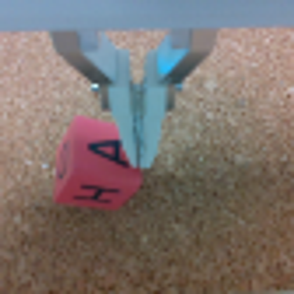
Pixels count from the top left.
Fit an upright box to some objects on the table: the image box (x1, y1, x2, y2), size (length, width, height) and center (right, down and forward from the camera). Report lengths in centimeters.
- red letter cube: [56, 116, 144, 210]; [4.7, 3.4, 5.0]; [-2.4, 1.1, 19.4] cm

